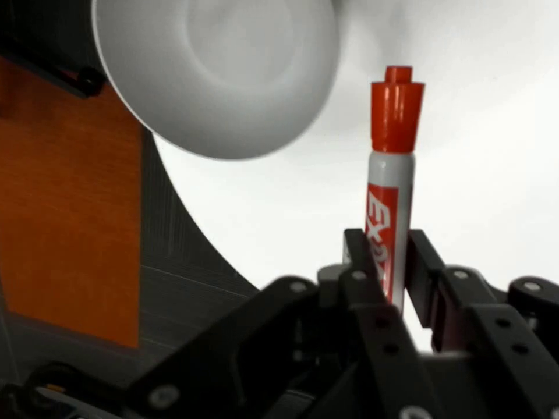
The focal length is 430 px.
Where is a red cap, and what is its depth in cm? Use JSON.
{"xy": [396, 116], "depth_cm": 14.3}
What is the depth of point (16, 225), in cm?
152.1
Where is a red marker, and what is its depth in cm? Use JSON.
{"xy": [390, 174], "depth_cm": 14.9}
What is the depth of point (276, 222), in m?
0.45
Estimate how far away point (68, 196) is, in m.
1.41
